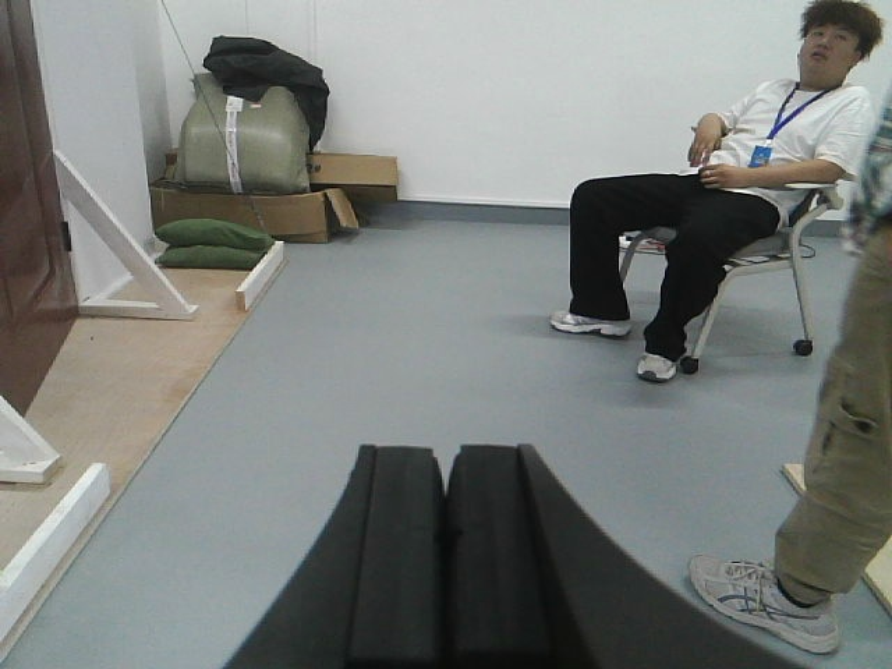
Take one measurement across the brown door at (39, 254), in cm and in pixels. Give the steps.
Physical size ~ 100.2 cm
Edge pixels: (39, 62), (39, 389)
Size in the image = 389 - 62 = 327 px
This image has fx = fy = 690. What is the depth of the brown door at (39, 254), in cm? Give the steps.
Depth = focal length * physical size / size in the image = 690 * 100.2 / 327 = 211.4 cm
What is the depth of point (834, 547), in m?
1.176
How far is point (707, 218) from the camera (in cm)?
206.2
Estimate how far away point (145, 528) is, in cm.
146.0
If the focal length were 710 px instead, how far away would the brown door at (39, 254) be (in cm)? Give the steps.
Depth = focal length * physical size / size in the image = 710 * 100.2 / 327 = 217.6 cm
